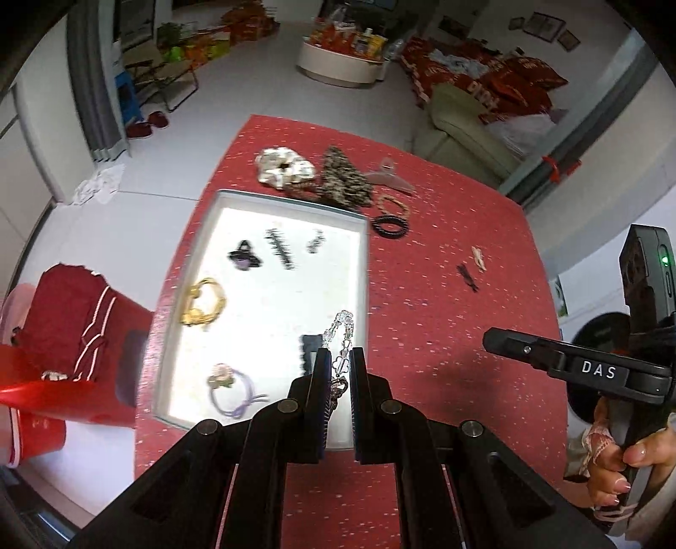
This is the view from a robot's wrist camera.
[INFO] more distant of the small flower located at (233,391) / the black hairpin located at (467,277): black hairpin
[INFO] camera range to the spot at pixel (354,177) (centimetres): 38
[INFO] range to the black bow clip located at (244,256) (centimetres): 29
[INFO] farther from viewpoint the leopard scrunchie located at (344,180) vs the beige hairpin located at (478,258): beige hairpin
